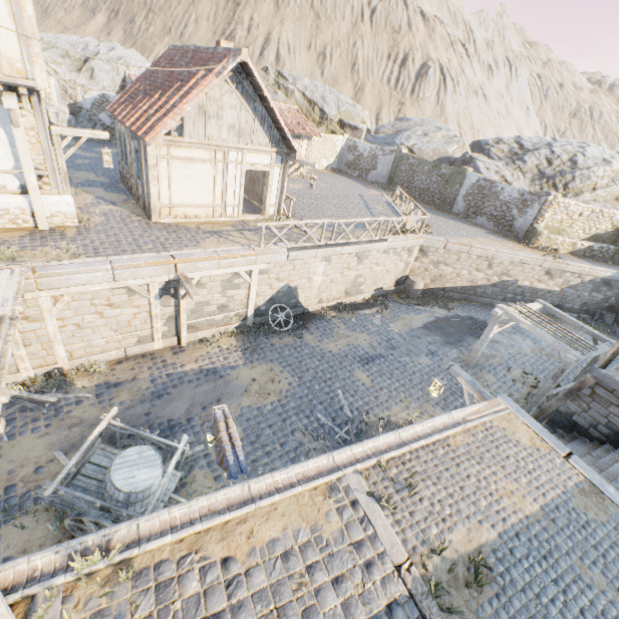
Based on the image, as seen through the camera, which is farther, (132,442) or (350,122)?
(350,122)

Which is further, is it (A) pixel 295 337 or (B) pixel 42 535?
(A) pixel 295 337

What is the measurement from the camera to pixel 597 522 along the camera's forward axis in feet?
18.4

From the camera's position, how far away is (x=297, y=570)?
4.14 metres

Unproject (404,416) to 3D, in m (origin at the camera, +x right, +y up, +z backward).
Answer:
(3.28, -3.71, -11.10)

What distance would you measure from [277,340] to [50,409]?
295 inches

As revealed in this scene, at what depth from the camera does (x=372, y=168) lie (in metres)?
29.8

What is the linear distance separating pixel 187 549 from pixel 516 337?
1837cm

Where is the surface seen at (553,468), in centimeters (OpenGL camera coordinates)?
(481, -313, -640)

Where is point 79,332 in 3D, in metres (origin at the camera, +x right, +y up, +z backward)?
(-6.97, -0.70, -9.62)

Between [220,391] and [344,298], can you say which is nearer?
[220,391]

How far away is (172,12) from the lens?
4933cm

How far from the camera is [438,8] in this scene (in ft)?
213

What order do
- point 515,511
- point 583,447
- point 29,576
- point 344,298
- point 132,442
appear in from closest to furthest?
point 29,576
point 515,511
point 132,442
point 583,447
point 344,298

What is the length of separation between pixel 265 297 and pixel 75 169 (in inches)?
494

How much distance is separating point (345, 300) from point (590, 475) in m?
11.5

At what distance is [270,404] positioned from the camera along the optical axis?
1039 centimetres

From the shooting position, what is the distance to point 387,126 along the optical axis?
33.3 metres

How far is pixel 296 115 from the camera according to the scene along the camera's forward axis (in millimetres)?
24923

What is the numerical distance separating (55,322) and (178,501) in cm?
605

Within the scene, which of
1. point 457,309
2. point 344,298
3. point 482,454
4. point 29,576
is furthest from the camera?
point 457,309

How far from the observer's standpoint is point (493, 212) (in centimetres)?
2273

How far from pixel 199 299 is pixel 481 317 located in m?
15.9
